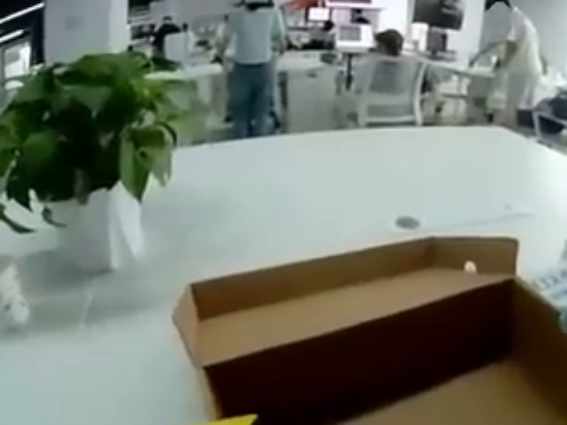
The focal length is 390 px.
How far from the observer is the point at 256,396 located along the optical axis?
28.0cm

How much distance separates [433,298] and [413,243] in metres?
0.167

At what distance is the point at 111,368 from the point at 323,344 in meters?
0.251

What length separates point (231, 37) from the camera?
2624mm

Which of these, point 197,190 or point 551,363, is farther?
point 197,190

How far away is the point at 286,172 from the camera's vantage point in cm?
83.4

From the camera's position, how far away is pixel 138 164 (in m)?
0.427

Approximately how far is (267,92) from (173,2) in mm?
4842

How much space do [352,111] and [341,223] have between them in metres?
2.356

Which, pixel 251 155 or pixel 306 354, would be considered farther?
pixel 251 155

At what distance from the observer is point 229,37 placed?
264.5cm

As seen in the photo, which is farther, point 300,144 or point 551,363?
point 300,144

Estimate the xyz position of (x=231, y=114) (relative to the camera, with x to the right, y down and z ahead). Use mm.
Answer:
(-432, -741, 2952)

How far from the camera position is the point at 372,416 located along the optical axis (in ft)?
0.960

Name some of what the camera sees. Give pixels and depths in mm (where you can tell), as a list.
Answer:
- round white table [24, 422]
- brown cardboard shoe box [411, 422]: 280 mm
- green potted plant [80, 146]: 435 mm

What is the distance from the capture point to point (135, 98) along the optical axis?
485mm

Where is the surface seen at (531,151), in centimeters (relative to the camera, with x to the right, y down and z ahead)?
(69.6, -19.7, 96.0)

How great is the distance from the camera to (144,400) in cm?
33.6
